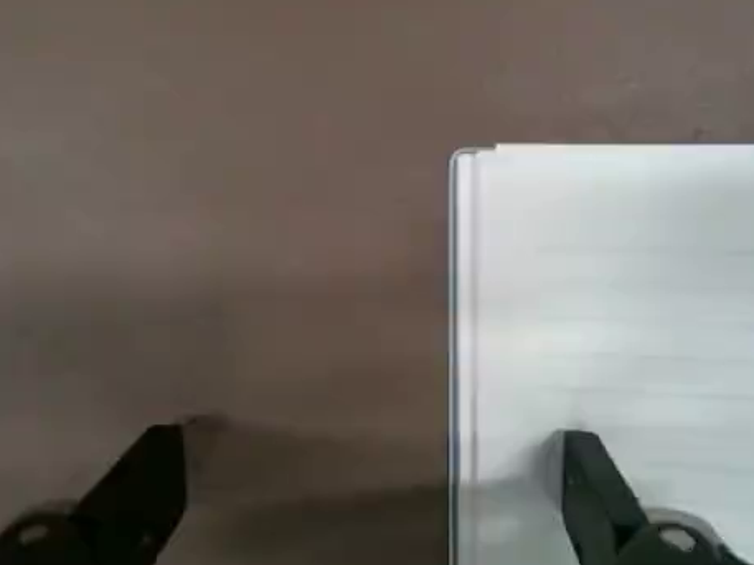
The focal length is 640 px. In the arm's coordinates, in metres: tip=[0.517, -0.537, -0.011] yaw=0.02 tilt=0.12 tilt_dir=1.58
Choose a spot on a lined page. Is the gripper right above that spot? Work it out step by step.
Lined page: at (705, 352)
Where the gripper would land: (376, 436)
Error right in the image ≈ 0.075 m
Error up in the image ≈ 0.022 m
Image right, in the arm's axes = (cos(yaw), sin(yaw)) = (cos(0.02), sin(0.02)) = (1.000, 0.020)
Image up, in the arm's axes = (-sin(yaw), cos(yaw)) = (-0.020, 1.000)
Move = error right × image right + error up × image up = 0.075 × (1.000, 0.020) + 0.022 × (-0.020, 1.000) = (0.075, 0.024) m
Goal = tip + move = (0.517, -0.537) + (0.075, 0.024) = (0.592, -0.513) m
Distance to move = √(0.075² + 0.024²) = 0.079 m
Lined up (within 0.02 m)? 0.079 ≥ 0.02, so no
